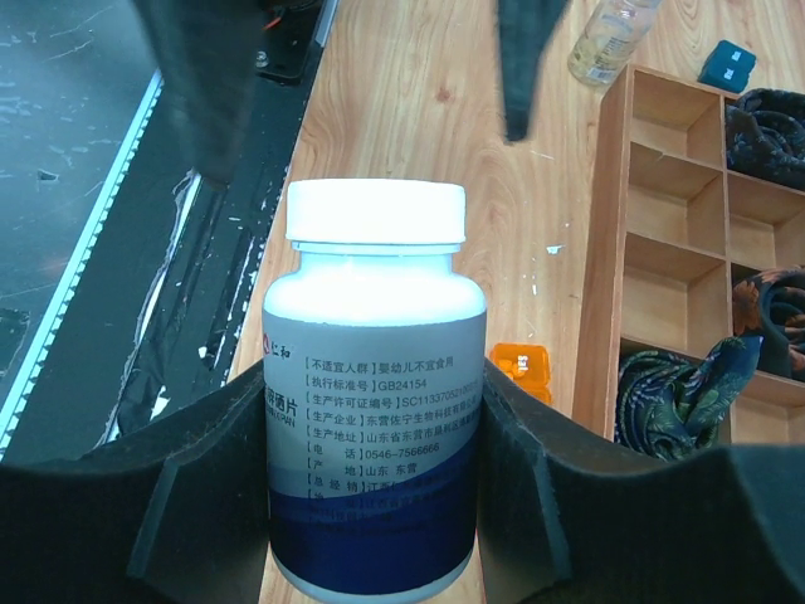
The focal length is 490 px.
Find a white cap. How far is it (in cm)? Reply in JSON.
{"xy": [331, 210], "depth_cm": 9.1}
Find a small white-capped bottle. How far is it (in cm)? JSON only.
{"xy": [375, 330], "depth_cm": 8.7}
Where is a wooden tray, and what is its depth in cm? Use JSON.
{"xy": [683, 225], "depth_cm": 42.5}
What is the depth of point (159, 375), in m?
0.33
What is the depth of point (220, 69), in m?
0.13
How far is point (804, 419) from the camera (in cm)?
36.0
